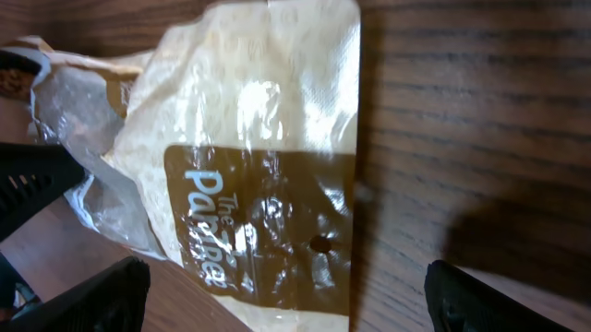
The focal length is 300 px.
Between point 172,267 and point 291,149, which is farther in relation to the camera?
point 172,267

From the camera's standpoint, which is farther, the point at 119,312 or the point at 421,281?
the point at 421,281

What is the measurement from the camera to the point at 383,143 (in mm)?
102

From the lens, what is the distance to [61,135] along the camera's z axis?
0.160m

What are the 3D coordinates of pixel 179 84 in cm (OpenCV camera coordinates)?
(-3.8, -2.7, 10.1)

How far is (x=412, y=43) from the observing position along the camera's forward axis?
3.46 inches

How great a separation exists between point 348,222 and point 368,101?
0.136 ft

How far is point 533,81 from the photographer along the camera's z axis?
0.076 meters

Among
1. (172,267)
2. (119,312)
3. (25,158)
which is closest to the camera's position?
(119,312)

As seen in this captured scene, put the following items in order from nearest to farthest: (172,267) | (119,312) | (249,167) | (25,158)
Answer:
(119,312) → (249,167) → (25,158) → (172,267)

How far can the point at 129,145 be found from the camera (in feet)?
0.382

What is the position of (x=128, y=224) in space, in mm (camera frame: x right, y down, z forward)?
(-88, 32, 160)

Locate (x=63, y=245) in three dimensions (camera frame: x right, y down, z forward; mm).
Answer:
(-266, 94, 344)

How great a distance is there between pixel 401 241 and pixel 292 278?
4.3 centimetres

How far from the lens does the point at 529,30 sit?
0.240ft

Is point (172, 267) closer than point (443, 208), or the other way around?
point (443, 208)

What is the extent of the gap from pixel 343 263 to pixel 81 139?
143 millimetres

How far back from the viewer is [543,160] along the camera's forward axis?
79 mm

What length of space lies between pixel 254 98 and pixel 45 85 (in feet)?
0.450

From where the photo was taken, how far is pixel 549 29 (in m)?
0.071

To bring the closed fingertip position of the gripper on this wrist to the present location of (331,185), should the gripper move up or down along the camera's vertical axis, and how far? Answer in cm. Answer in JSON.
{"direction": "up", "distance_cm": 2.8}

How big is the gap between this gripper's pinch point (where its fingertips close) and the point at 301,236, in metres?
0.015

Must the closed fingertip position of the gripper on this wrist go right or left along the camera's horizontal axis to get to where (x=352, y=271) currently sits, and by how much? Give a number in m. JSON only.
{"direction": "right", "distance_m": 0.025}

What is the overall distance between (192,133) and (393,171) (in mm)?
70

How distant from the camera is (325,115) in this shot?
0.296 feet

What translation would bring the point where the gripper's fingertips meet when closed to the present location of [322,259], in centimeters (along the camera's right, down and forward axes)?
(1.1, 0.0, 1.5)

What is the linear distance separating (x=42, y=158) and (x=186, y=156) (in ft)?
0.372
